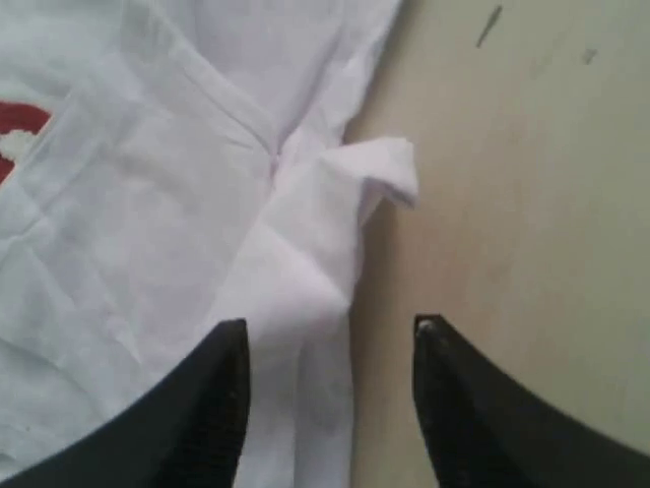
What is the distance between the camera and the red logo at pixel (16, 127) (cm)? 23.1 centimetres
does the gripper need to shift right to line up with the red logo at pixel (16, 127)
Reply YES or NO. NO
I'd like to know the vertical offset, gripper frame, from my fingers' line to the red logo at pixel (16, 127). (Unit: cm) up 3.1 centimetres
